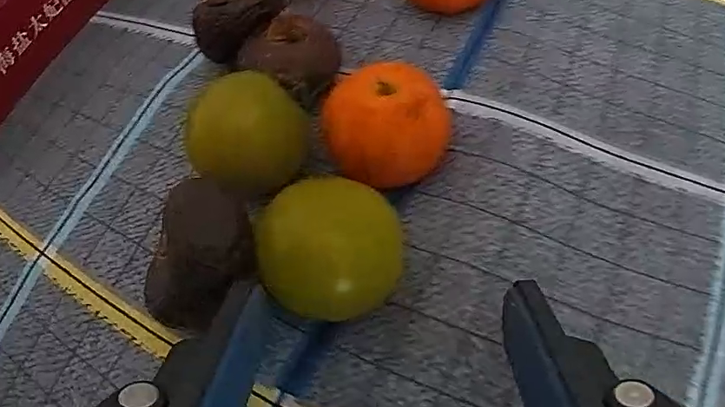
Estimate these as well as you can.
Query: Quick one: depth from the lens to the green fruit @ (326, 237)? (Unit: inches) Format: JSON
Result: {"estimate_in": 4.8}
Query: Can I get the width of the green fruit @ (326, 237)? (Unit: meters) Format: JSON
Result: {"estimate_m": 0.035}
